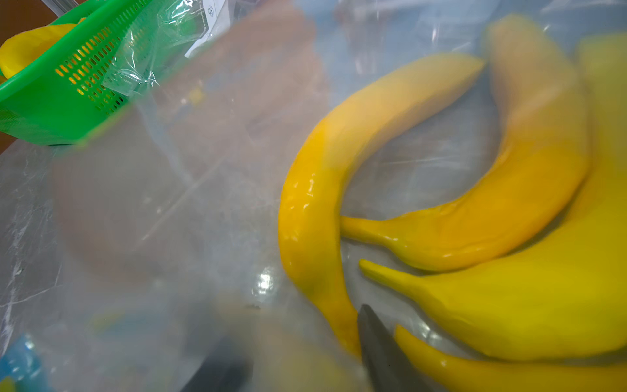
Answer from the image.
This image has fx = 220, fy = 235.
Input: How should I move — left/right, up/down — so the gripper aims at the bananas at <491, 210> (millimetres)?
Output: Right 81 millimetres; up 38 millimetres
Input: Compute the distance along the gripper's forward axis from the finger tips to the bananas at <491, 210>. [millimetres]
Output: 21 millimetres
